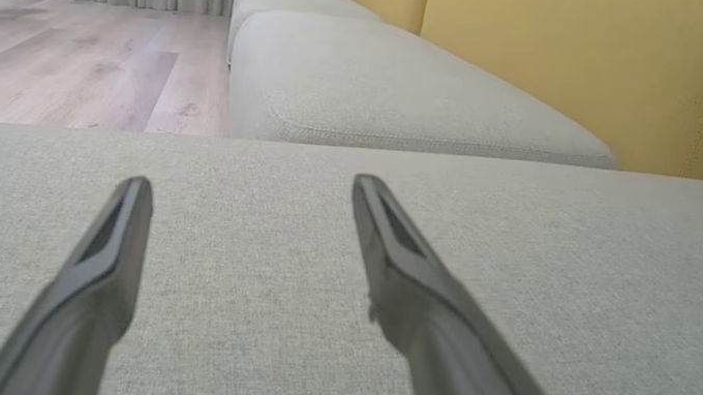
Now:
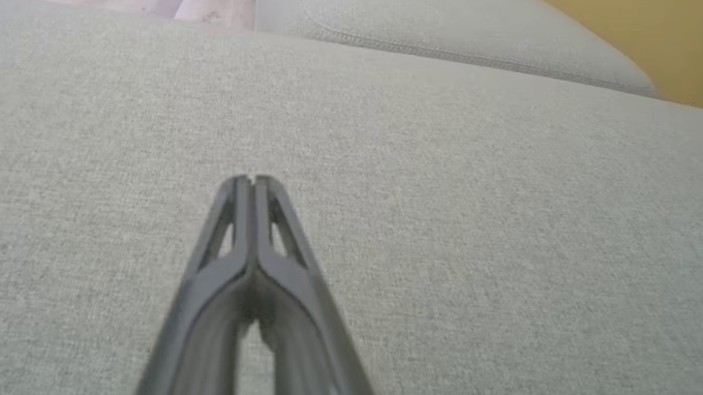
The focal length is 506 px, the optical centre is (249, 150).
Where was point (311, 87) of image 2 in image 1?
[272, 199]
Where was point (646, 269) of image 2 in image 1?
[605, 365]
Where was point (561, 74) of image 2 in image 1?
[521, 151]
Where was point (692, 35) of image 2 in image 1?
[639, 102]
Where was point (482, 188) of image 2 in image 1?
hidden
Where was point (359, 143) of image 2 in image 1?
[318, 256]
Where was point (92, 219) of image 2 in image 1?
hidden
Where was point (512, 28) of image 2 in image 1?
[469, 110]
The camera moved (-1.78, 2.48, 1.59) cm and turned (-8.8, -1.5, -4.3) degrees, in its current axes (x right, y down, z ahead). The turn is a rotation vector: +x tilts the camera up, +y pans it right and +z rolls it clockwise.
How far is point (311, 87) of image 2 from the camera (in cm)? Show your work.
Same point in image 1: (272, 199)
Lens distortion: small
With the camera's turn undone = (272, 199) rotated by (8.8, 1.5, 4.3) degrees = (284, 123)
Parallax in y = 123 - 87 = 36 px
Pixels from centre = 123 - 150 = -27 px
Depth = (focal length * move down - pixels from centre * move ahead) / parallax = (506 * 2.48 - (-27) * 1.59) / 36 = (1254.88 - (-42.93)) / 36 = 1297.81 / 36 = 36.1 cm
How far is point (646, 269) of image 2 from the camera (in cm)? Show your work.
Same point in image 1: (605, 365)
Lens distortion: too large to triangulate
Estimated depth ~ 25.0 cm
